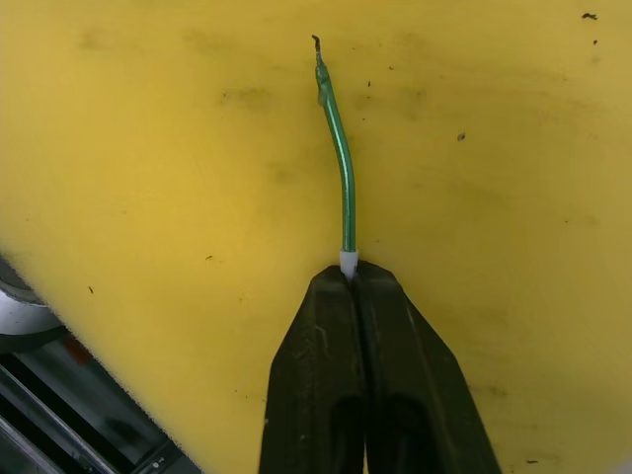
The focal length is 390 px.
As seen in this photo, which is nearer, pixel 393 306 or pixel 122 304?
pixel 393 306

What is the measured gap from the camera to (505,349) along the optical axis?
98 mm

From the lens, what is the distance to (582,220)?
0.308 ft

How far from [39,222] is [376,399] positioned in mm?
99

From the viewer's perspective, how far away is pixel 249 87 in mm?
95

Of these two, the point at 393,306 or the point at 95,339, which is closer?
the point at 393,306

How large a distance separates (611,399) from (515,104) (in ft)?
0.262

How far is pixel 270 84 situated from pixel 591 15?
0.251 feet

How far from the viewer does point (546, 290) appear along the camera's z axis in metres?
0.096

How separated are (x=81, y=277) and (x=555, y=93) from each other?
13.0 centimetres

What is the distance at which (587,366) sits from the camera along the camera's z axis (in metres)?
0.098

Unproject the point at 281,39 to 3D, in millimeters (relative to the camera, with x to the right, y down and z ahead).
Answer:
(-7, -47, 93)

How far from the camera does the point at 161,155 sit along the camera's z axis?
0.324 feet

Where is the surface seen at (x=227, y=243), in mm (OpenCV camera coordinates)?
(-22, 2, 100)

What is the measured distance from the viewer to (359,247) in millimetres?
97

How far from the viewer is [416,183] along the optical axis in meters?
0.095
